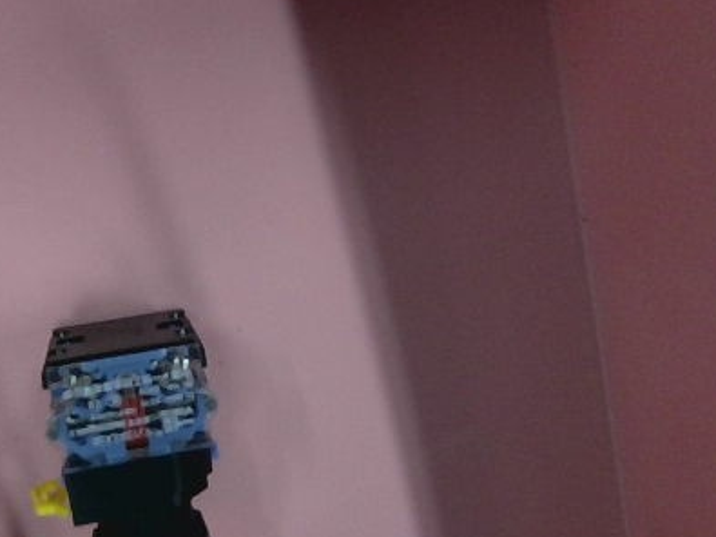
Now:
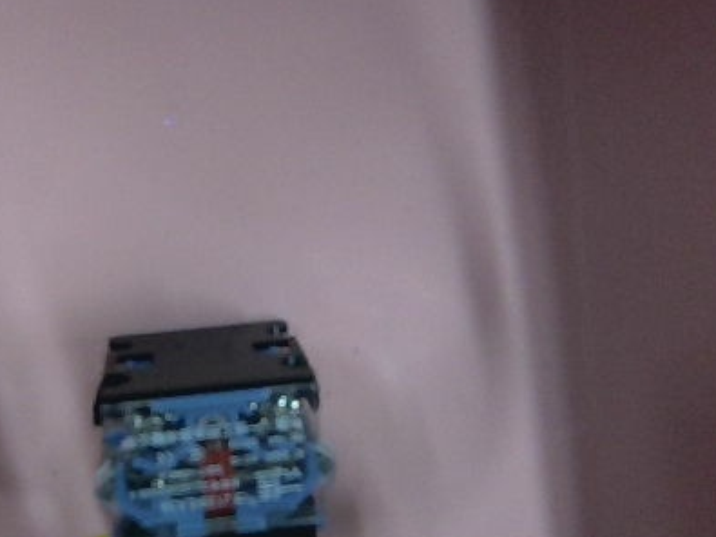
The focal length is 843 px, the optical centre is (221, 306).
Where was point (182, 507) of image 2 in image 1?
[108, 440]
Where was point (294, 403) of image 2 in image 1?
[185, 360]
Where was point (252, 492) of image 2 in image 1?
[159, 426]
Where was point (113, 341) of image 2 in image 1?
[55, 331]
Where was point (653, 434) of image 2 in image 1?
[473, 386]
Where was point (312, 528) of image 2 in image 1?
[206, 453]
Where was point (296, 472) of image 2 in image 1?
[189, 410]
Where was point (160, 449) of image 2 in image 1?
[90, 398]
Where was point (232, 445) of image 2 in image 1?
[142, 392]
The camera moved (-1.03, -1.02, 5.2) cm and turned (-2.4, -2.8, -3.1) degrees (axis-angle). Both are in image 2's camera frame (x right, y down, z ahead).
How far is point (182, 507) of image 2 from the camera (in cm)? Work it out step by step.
Same point in image 1: (108, 440)
Lens distortion: small
Without the rotation = (108, 440) rotated by (2.4, 2.8, 3.1) degrees = (144, 398)
Parallax in y = 398 − 507 = -109 px
Pixels from centre = 398 − 306 = 92 px
Depth = (focal length × move down − pixels from centre × move ahead) ÷ parallax = (843 × (-1.02) − 92 × 5.2) ÷ (-109) = (-859.86 − 478.4) ÷ (-109) = -1338.26 ÷ (-109) = 12.3 cm
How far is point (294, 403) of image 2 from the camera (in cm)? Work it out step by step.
Same point in image 1: (185, 360)
Lens distortion: small
Without the rotation = (185, 360) rotated by (2.4, 2.8, 3.1) degrees = (224, 324)
Parallax in y = 324 − 403 = -79 px
Pixels from centre = 324 − 306 = 18 px
Depth = (focal length × move down − pixels from centre × move ahead) ÷ parallax = (843 × (-1.02) − 18 × 5.2) ÷ (-79) = (-859.86 − 93.6) ÷ (-79) = -953.46 ÷ (-79) = 12.1 cm
